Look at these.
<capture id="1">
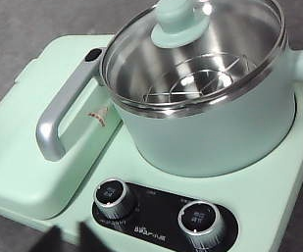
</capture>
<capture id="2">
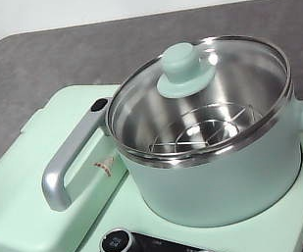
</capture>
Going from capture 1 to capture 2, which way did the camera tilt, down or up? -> Up
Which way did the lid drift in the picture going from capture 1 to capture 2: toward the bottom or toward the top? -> Toward the bottom
